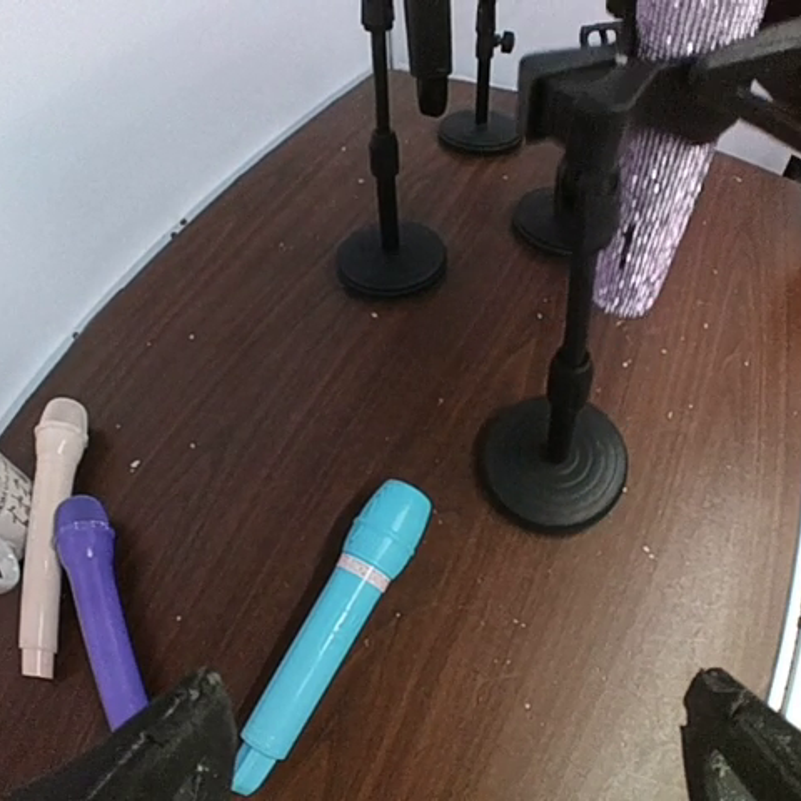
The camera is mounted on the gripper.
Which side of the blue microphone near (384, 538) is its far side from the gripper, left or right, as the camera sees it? left
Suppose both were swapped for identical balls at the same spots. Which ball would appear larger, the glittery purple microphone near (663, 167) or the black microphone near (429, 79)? the glittery purple microphone
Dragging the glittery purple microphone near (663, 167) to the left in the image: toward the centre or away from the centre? toward the centre
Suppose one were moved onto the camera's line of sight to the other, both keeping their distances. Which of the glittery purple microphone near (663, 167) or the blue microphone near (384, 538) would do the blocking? the glittery purple microphone
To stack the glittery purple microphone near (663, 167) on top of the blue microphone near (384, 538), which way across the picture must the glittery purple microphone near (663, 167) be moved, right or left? left
